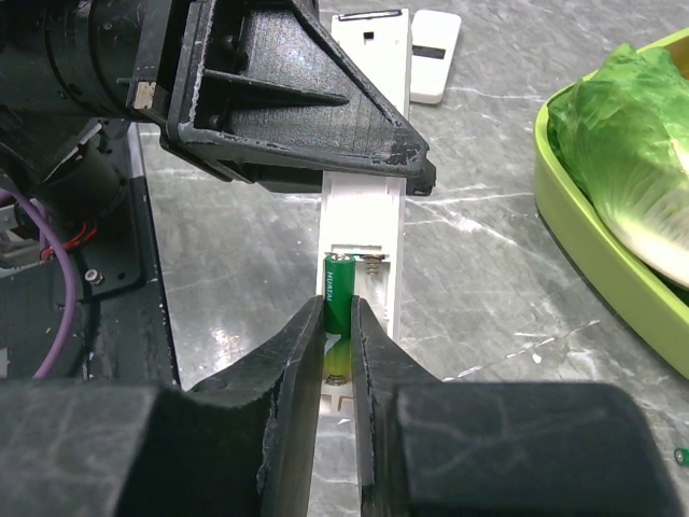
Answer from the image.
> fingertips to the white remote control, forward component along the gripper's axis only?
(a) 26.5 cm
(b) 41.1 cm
(b) 41.1 cm
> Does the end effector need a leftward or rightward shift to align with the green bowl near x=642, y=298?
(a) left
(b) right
(b) right
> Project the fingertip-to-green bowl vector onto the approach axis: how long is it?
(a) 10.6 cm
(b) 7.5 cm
(b) 7.5 cm
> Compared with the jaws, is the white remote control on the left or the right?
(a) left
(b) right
(b) right
